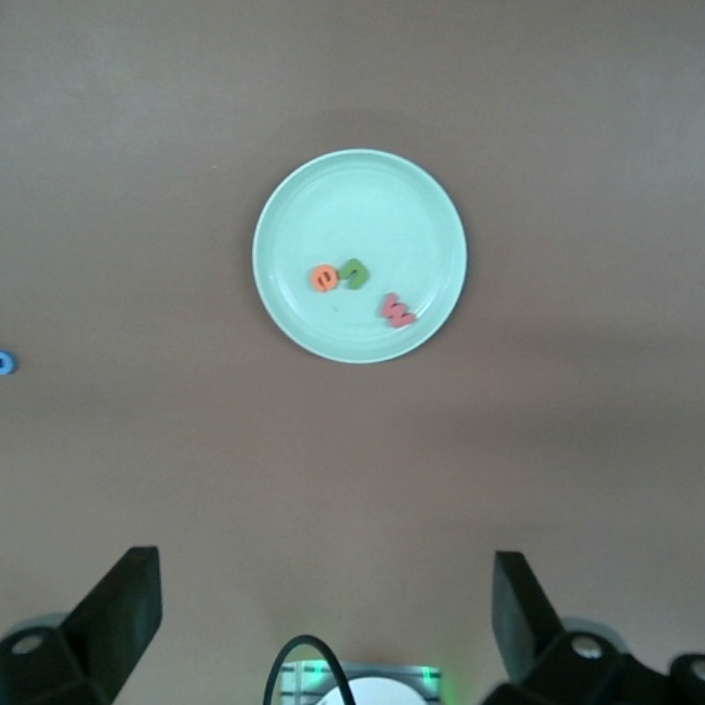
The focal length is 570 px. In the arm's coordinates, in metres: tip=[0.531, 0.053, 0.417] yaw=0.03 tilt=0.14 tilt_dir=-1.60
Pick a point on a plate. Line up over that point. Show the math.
Plate: at (363, 205)
Spot straight below the gripper: (357, 309)
Error right in the image ~ 0.007 m
Error up in the image ~ 0.100 m
Image right, in the arm's axes = (cos(yaw), sin(yaw)) = (cos(0.03), sin(0.03)) = (1.000, 0.030)
Image up, in the arm's axes = (-sin(yaw), cos(yaw)) = (-0.030, 1.000)
Move = error right * image right + error up * image up = 0.007 * (1.000, 0.030) + 0.100 * (-0.030, 1.000) = (0.004, 0.100) m
Goal = tip + move = (0.531, 0.053) + (0.004, 0.100) = (0.535, 0.153) m
Distance to move = sqrt(0.004**2 + 0.100**2) = 0.100 m
Lined up to begin with (within 0.02 m)? 0.100 >= 0.02, so no
